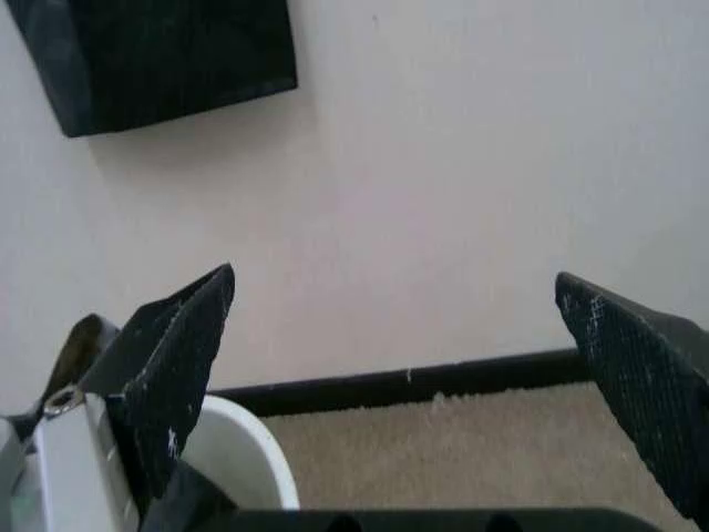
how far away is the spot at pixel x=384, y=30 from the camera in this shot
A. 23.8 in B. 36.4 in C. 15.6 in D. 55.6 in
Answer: C
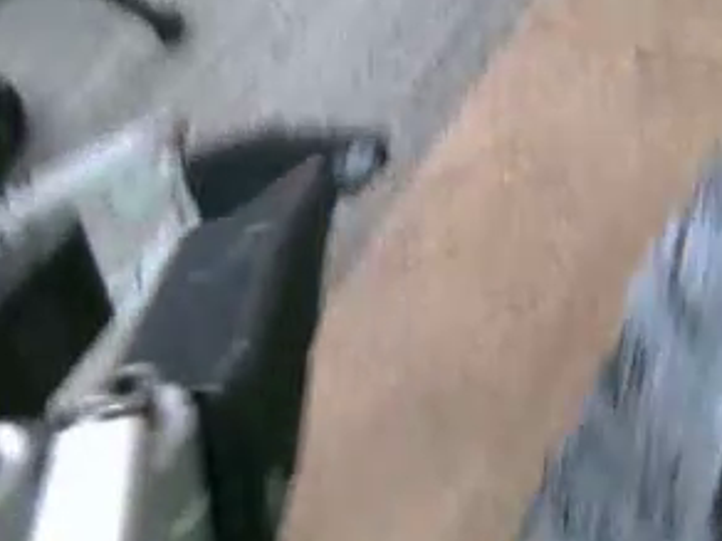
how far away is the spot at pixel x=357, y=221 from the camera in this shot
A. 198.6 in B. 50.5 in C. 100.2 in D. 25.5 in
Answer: D
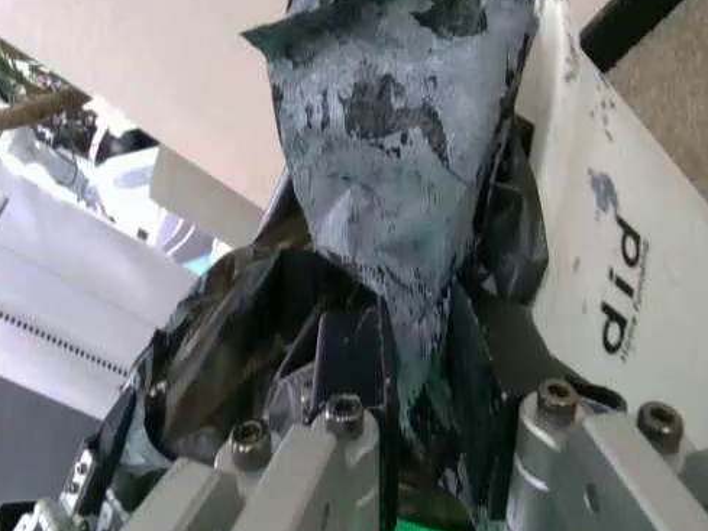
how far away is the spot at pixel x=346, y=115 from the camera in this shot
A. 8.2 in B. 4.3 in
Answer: B
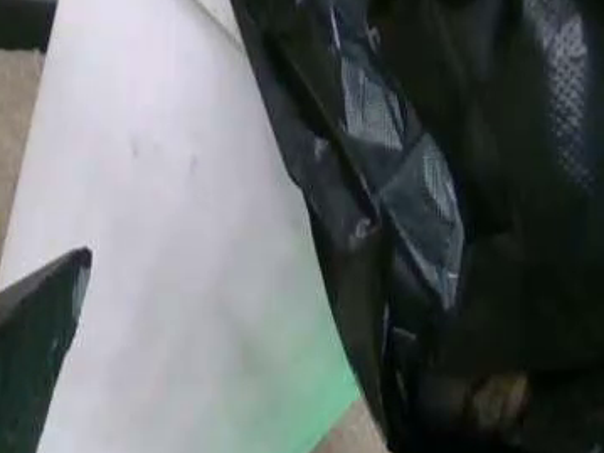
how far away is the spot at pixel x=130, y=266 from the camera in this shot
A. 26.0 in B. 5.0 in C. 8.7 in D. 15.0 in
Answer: C
